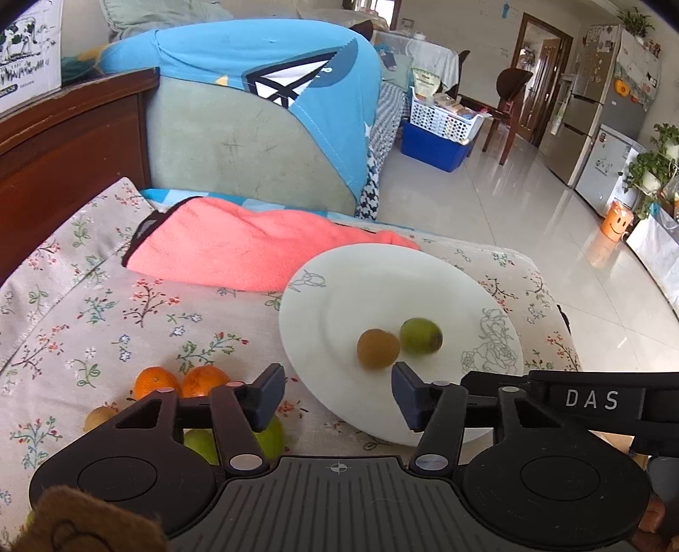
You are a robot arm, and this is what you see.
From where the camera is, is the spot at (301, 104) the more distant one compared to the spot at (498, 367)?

yes

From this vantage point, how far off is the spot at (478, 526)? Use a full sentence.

The distance from the camera to the spot at (478, 526) is 40 mm.

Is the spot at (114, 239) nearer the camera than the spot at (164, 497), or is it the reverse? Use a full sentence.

Of the spot at (114, 239) and the spot at (164, 497), the one in front from the camera's view is the spot at (164, 497).

